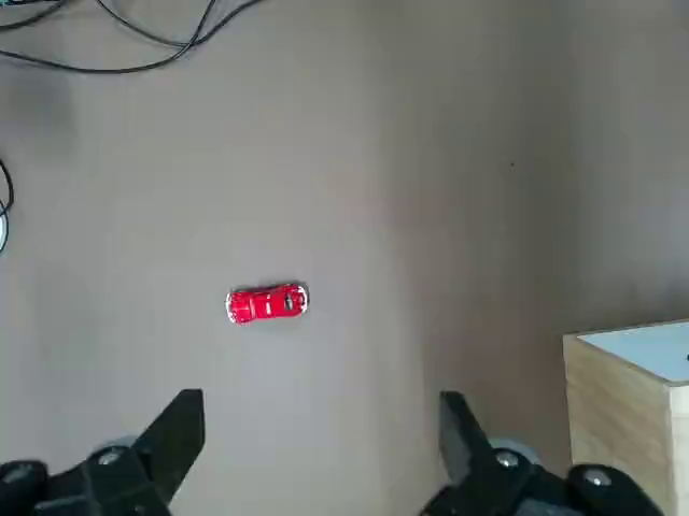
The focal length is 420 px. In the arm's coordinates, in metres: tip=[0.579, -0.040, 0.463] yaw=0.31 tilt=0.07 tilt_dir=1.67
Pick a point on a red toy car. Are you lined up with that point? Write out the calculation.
Red toy car: at (283, 300)
Spot straight below the gripper: (341, 279)
Error right in the image ~ -0.082 m
Error up in the image ~ -0.027 m
Image right, in the arm's axes = (cos(yaw), sin(yaw)) = (cos(0.31), sin(0.31)) = (0.952, 0.305)
Image up, in the arm's axes = (-sin(yaw), cos(yaw)) = (-0.305, 0.952)
Move = error right * image right + error up * image up = -0.082 * (0.952, 0.305) + (-0.027) * (-0.305, 0.952) = (-0.070, -0.051) m
Goal = tip + move = (0.579, -0.040) + (-0.070, -0.051) = (0.509, -0.091) m
Distance to move = sqrt((-0.070)**2 + (-0.051)**2) = 0.087 m
Lined up (within 0.02 m)? 0.087 >= 0.02, so no
